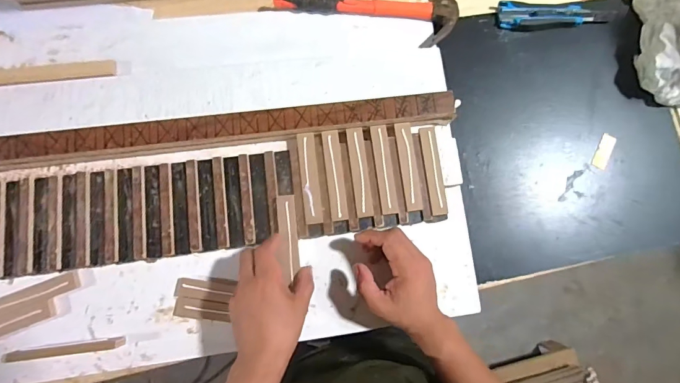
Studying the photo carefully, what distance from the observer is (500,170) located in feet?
1.661

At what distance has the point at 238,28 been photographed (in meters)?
0.523

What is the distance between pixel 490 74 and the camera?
1.709 feet

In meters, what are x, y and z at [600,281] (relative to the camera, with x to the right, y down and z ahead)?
(0.895, 0.309, 1.228)

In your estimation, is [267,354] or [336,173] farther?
[336,173]

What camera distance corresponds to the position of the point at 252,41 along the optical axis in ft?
1.678

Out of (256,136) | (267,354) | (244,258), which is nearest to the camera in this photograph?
(267,354)

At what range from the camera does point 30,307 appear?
47.5 cm

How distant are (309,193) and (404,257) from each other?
0.139m

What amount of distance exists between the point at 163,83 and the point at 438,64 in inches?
14.11

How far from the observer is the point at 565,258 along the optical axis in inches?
19.34

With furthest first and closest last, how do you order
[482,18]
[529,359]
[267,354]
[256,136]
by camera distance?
[529,359], [482,18], [256,136], [267,354]

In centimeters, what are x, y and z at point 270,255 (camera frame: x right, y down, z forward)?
(-7.1, 6.6, 41.2)

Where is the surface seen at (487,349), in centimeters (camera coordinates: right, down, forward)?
(47.4, 50.2, 118.6)

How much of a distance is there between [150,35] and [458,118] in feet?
1.425

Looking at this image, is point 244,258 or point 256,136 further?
point 256,136

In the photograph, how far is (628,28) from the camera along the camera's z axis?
517mm

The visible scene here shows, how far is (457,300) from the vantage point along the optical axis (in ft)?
1.529

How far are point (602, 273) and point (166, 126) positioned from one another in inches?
54.48

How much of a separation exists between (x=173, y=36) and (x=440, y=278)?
478 mm

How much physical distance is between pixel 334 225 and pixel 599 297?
4.033ft

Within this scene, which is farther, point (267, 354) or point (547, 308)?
point (547, 308)

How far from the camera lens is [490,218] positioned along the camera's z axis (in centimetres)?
49.9
